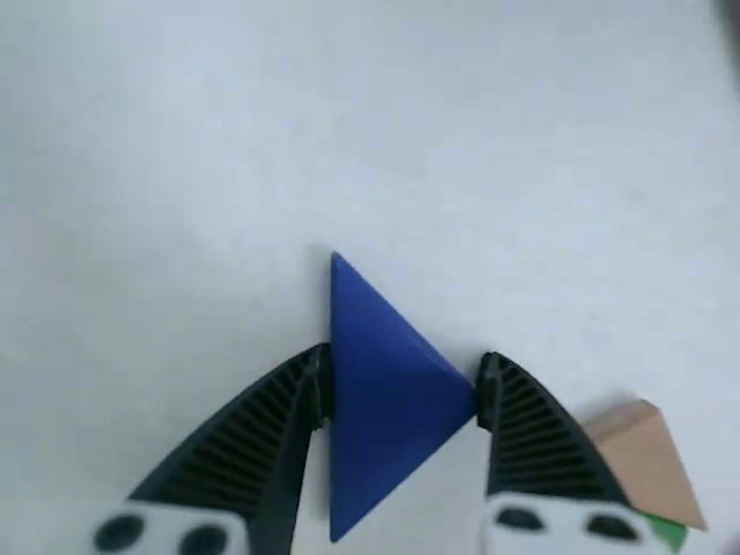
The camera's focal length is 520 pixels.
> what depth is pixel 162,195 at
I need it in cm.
12.5 centimetres
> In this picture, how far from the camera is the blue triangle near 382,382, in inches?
4.8 inches
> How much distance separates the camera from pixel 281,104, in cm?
12.3 centimetres
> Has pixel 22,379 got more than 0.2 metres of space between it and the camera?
no
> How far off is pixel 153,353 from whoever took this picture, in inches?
5.2 inches
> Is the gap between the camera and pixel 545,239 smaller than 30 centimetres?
yes
